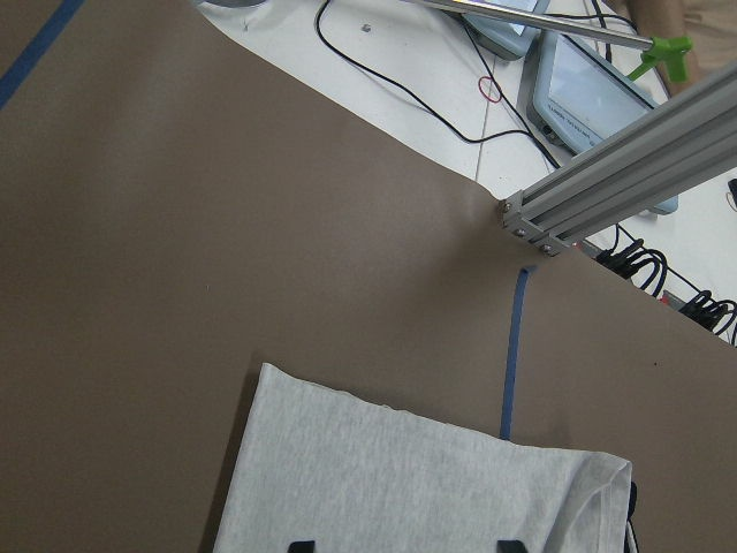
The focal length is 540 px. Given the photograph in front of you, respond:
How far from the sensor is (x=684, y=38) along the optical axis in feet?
2.79

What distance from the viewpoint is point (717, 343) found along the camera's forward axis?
1.995ft

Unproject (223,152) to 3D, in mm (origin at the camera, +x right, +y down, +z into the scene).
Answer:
(-101, -88, 372)

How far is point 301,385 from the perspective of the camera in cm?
33.8

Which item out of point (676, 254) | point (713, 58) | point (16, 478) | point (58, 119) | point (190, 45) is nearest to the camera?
point (16, 478)

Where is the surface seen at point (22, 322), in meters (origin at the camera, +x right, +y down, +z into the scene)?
(-0.180, 0.022, 0.278)

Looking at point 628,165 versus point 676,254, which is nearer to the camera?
point 628,165

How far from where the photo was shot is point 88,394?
28.2 cm

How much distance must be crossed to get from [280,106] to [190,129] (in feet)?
0.25

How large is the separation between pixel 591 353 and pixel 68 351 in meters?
0.42

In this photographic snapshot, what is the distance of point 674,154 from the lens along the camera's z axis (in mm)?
373

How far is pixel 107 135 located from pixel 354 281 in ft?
0.61

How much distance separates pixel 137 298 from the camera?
0.31m

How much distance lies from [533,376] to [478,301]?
78 millimetres

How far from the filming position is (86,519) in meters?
0.26

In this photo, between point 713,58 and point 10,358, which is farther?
point 713,58

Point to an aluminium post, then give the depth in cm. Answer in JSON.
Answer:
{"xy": [622, 173], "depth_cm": 40.3}

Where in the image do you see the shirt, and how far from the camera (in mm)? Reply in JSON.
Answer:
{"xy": [403, 484], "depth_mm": 354}

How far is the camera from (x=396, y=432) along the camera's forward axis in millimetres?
362
